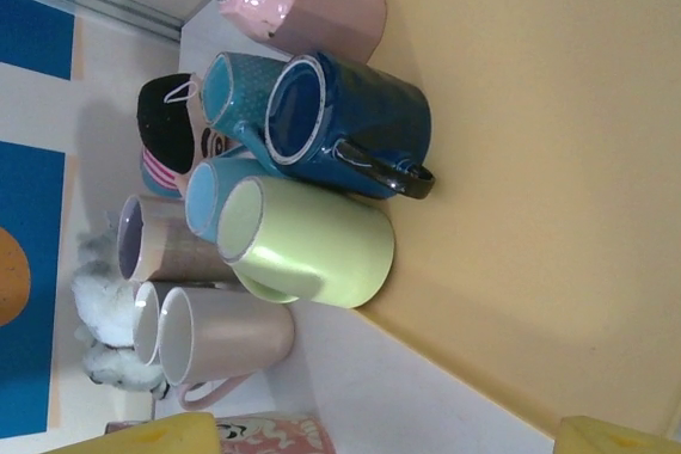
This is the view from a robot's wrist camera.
1. Sweeping your gaze down the frame from its upper edge, which would you notice first, the navy mug at (x=347, y=124) or the pink mug at (x=299, y=17)?
The pink mug.
2. Is the right half of the image free of the part of the yellow tray at (x=577, y=249)?
No.
3. To push the yellow tray at (x=577, y=249) aside, should the gripper travel along the right or left part of the frame?
Right.
